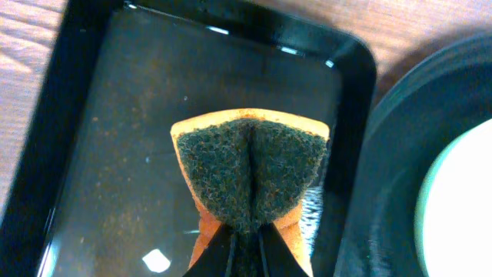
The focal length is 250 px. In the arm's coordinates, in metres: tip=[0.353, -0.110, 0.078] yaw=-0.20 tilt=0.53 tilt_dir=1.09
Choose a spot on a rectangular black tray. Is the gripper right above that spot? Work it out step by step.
Rectangular black tray: at (161, 61)
Going straight down, the gripper lands at: (245, 227)
Offset right in the image ≈ -0.049 m
Offset up in the image ≈ 0.092 m
Image right, in the arm's axes = (cos(yaw), sin(yaw)) = (cos(-0.20), sin(-0.20)) = (0.980, -0.199)
Image up, in the arm's axes = (-sin(yaw), cos(yaw)) = (0.199, 0.980)
Move = offset right × image right + offset up × image up = -0.049 × (0.980, -0.199) + 0.092 × (0.199, 0.980) = (-0.030, 0.100) m
Target = tip + move = (0.353, -0.110) + (-0.030, 0.100) = (0.323, -0.010) m
Length of the move = √((-0.030)² + 0.100²) = 0.104 m
Lined up (within 0.02 m)? 0.104 ≥ 0.02, so no
